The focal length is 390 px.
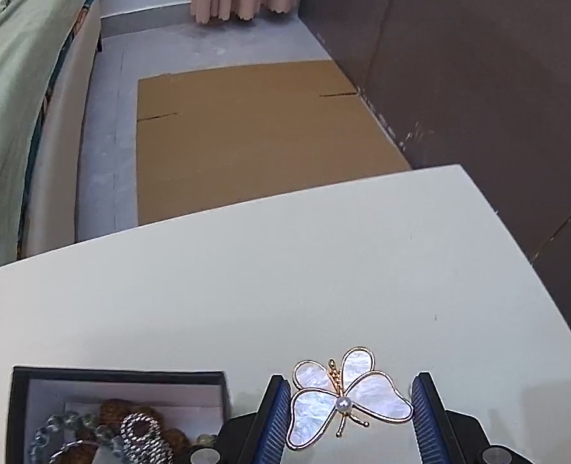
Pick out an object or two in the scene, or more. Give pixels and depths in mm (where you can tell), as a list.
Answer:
- white table (348, 260): 261 mm
- silver chain (141, 439)
- butterfly brooch (348, 401)
- black jewelry box (119, 379): 152 mm

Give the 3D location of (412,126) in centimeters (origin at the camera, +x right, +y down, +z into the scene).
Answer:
(32.4, -28.7, 96.8)

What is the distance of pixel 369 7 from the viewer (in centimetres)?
103.5

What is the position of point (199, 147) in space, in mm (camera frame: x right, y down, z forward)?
(-226, -223, 989)

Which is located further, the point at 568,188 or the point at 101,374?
the point at 568,188

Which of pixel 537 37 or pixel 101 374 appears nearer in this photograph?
pixel 101 374

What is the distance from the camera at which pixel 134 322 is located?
0.727 ft

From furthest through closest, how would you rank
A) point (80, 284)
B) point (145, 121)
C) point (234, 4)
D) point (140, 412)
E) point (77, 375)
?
1. point (234, 4)
2. point (145, 121)
3. point (80, 284)
4. point (140, 412)
5. point (77, 375)

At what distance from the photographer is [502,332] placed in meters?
0.232

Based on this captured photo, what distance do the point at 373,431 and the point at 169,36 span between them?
1.603 metres

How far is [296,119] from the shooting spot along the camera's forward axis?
1.089 metres

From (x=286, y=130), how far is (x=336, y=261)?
2.785ft

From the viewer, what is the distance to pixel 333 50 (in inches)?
51.94

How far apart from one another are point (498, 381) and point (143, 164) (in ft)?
3.039

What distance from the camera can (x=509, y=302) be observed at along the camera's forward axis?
24.7 cm

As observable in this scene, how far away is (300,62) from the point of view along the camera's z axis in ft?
4.278

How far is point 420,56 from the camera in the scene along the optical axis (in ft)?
2.847

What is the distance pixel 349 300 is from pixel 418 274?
2.22 inches
